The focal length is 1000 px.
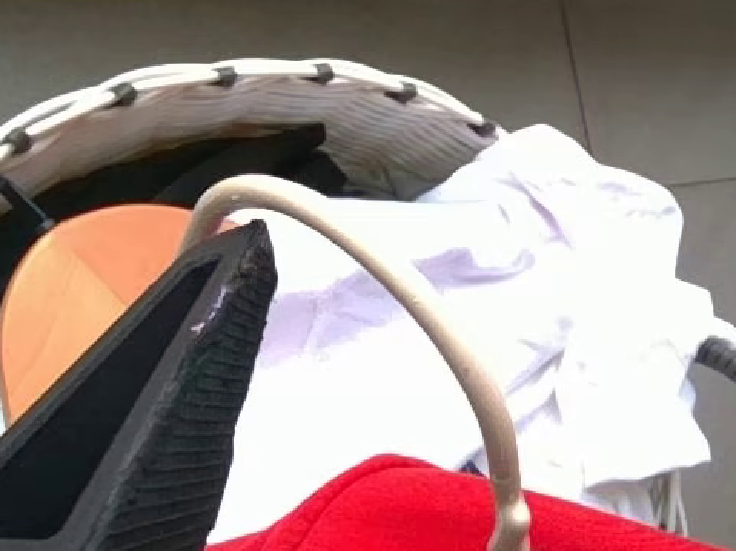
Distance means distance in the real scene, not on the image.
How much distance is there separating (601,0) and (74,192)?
69.1 centimetres

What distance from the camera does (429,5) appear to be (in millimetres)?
886

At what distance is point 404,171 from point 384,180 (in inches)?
0.58

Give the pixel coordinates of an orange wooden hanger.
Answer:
(77, 284)

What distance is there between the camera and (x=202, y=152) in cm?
47.4

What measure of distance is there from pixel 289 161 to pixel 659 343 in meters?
0.19

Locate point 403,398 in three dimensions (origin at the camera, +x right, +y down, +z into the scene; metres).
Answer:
(0.016, 0.050, 0.419)

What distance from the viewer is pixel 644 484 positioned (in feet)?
1.50

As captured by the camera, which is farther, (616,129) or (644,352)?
(616,129)

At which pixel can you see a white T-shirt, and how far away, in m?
[523, 301], 0.442 m

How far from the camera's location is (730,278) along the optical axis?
102.6cm

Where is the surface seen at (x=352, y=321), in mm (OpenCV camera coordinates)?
(-4, 19, 424)

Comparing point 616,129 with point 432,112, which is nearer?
point 432,112

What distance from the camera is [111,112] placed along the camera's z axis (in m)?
0.40

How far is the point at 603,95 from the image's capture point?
96.9cm

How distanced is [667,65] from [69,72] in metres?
0.59

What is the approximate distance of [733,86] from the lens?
1068mm

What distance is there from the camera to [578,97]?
953 millimetres
